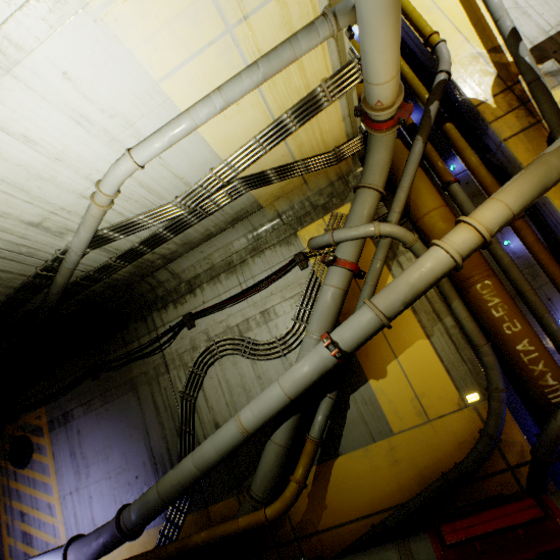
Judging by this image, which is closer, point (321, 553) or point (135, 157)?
point (135, 157)

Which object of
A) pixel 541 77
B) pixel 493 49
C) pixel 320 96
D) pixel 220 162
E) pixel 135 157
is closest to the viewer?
pixel 135 157

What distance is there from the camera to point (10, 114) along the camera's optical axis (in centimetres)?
369

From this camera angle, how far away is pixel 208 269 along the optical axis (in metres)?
7.86

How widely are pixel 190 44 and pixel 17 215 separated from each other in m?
3.53

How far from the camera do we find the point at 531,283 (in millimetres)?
6069

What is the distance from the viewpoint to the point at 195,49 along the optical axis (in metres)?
3.87

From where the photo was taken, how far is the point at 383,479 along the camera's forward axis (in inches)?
225

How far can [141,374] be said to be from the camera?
25.7 ft

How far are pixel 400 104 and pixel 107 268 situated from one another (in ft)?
20.5

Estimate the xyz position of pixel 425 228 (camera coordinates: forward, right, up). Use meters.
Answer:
(6.30, 2.79, 0.96)

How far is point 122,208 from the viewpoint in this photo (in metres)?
5.60

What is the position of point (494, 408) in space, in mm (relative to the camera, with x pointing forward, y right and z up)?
(5213, 3455, -2084)

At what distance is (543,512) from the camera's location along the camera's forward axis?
405 cm

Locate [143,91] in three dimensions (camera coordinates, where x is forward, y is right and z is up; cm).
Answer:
(404, -166, 228)

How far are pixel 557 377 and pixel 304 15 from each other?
6295 mm

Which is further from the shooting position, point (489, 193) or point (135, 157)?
point (489, 193)

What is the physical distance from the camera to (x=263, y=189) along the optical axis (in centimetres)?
668

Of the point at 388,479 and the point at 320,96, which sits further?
the point at 388,479

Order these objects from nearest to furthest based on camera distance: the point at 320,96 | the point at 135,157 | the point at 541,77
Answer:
1. the point at 135,157
2. the point at 320,96
3. the point at 541,77

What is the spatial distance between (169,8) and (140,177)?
236cm

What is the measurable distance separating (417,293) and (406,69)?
5.37 metres

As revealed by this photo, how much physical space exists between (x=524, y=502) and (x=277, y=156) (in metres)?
6.40
